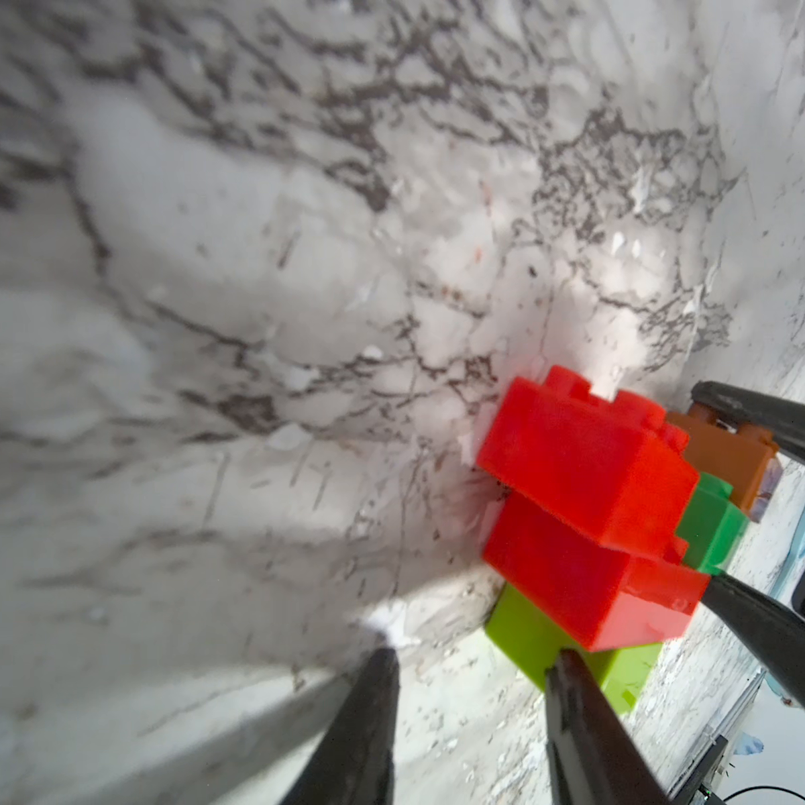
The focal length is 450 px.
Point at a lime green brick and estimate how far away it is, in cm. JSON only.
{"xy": [524, 630], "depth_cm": 10.8}
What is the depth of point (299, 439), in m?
0.067
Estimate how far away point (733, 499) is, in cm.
11.5
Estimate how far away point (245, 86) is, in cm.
5.0
